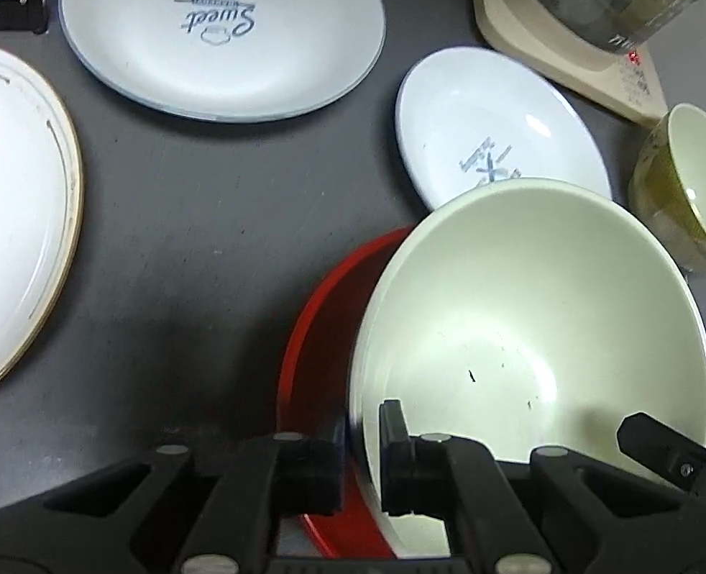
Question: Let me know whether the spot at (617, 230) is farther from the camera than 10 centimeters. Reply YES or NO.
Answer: YES

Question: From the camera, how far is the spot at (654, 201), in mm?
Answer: 365

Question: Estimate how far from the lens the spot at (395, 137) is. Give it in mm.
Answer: 333

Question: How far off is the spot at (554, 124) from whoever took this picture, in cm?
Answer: 36.8

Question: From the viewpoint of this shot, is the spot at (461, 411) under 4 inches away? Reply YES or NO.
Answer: NO

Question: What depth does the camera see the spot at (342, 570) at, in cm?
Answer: 6.0

